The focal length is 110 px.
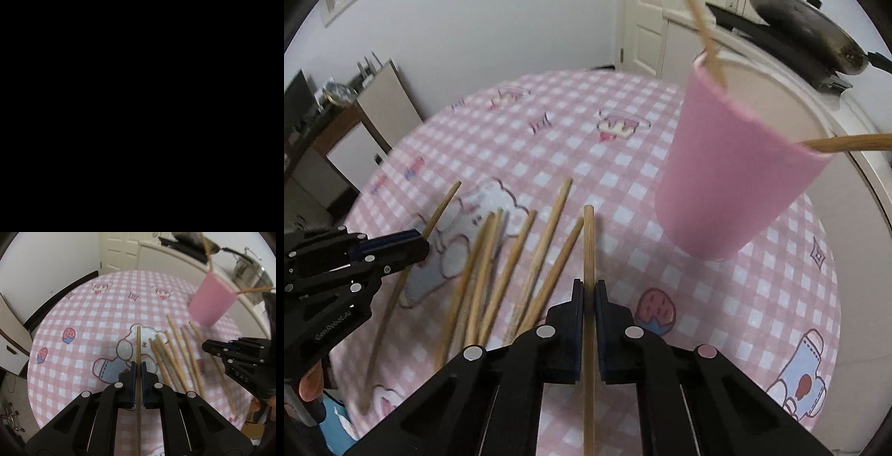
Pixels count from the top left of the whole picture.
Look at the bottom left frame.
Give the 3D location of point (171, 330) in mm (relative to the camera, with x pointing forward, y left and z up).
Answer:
(185, -58, 13)

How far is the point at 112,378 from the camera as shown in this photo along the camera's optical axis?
132 mm

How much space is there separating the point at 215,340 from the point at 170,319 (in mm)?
116

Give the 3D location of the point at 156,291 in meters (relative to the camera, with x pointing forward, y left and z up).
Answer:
(0.240, -0.043, 0.115)

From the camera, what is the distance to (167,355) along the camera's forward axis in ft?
0.525

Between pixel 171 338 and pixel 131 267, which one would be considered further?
pixel 131 267

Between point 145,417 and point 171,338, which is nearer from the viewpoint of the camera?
point 145,417

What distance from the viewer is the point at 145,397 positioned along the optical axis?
72mm

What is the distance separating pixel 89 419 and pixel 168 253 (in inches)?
21.34

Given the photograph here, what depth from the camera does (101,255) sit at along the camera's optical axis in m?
1.067

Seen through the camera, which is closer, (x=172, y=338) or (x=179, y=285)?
(x=172, y=338)

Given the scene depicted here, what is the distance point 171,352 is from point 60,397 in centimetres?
18.3

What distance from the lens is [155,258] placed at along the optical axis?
1.311 ft

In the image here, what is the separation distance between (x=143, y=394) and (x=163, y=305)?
18.9 centimetres

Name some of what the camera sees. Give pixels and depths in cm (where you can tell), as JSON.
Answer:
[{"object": "wooden chopstick", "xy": [138, 342], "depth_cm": 15.1}, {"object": "pink cup", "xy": [212, 299], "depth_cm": 15.3}, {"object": "pink checked tablecloth", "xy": [86, 309], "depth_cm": 18.3}, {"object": "white counter", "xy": [172, 254], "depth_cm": 34.1}, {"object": "white door", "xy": [121, 249], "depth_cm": 89.2}, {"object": "steel pot", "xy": [250, 275]}]

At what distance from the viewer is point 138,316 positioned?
191mm

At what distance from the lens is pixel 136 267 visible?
1.626 feet

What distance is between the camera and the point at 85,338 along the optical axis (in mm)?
155
